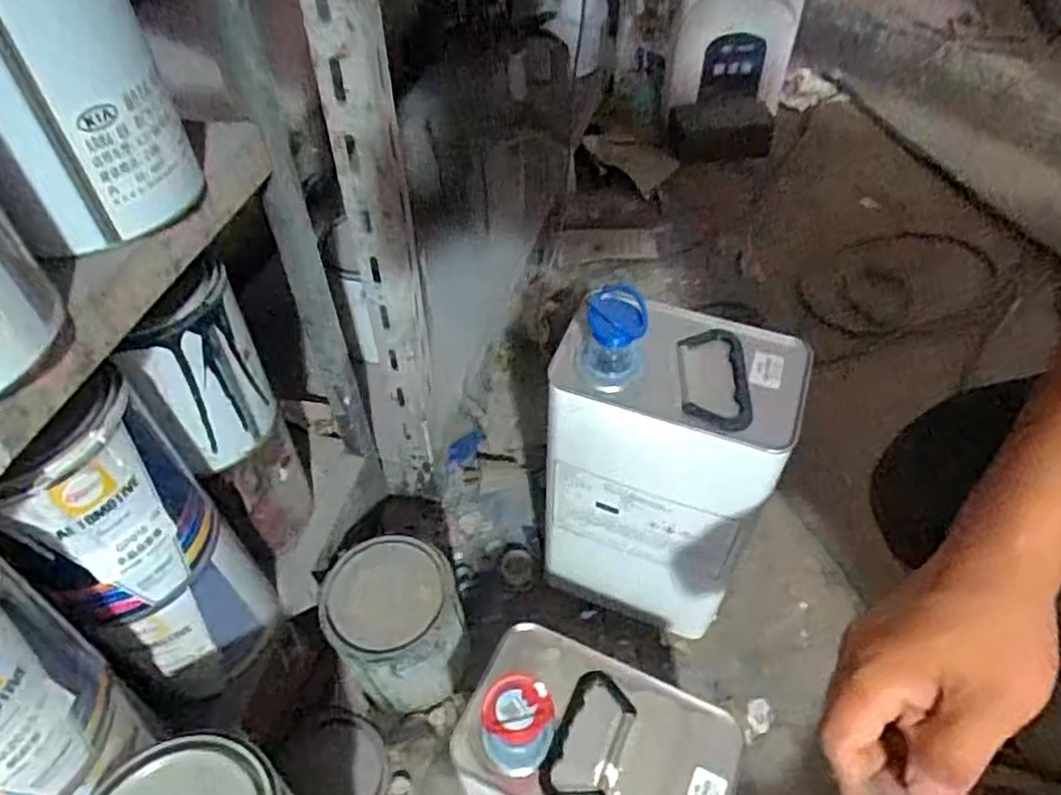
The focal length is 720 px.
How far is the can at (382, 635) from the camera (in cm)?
61.1
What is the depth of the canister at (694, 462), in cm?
57.7
